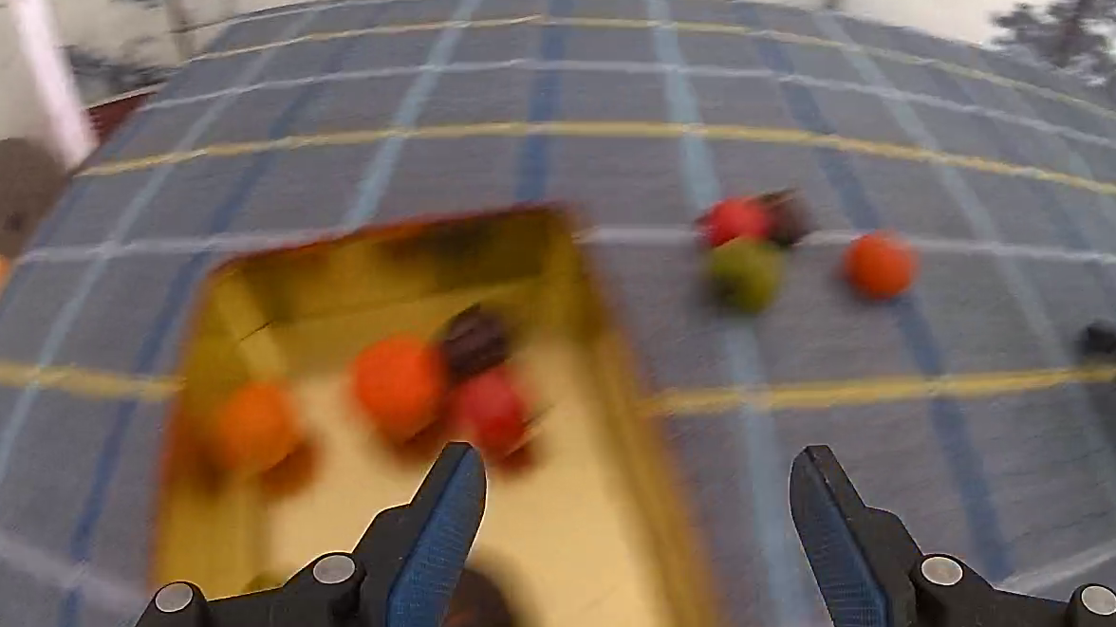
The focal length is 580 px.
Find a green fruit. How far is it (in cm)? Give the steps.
Position in the image: (745, 271)
Opposite edges: (708, 264), (780, 284)
Apparent size = sqrt((780 - 708)**2 + (284 - 264)**2) = 75 px
Actual size ~ 3.5 cm
Distance from the camera = focal length * actual size / apparent size = 580 * 3.5 / 75 = 27.1 cm
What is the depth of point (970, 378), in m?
0.266
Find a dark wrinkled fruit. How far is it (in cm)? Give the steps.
Position in the image: (476, 344)
Opposite edges: (442, 354), (505, 327)
Apparent size = sqrt((505 - 442)**2 + (354 - 327)**2) = 69 px
Actual size ~ 2.8 cm
Distance from the camera = focal length * actual size / apparent size = 580 * 2.8 / 69 = 23.5 cm
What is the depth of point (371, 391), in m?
0.203
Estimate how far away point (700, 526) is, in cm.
20.9
